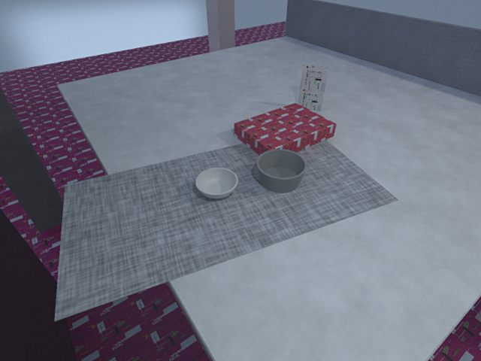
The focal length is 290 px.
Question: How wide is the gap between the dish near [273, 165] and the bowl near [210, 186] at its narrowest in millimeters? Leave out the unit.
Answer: 43

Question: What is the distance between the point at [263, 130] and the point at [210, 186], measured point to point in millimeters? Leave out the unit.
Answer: 200

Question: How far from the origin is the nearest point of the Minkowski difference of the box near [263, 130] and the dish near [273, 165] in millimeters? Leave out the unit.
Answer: 9

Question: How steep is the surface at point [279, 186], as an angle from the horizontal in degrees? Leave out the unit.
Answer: 77

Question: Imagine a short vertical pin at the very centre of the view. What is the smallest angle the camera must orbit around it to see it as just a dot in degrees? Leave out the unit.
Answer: 50

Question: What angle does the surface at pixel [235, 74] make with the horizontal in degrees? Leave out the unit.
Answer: 0

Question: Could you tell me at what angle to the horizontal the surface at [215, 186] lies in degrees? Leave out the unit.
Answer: 2

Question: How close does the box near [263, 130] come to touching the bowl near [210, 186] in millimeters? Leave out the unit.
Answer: 100

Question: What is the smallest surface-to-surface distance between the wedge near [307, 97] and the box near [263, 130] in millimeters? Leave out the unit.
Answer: 41

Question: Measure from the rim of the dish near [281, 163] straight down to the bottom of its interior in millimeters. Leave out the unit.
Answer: 37

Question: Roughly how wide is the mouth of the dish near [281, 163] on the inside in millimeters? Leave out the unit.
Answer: 90

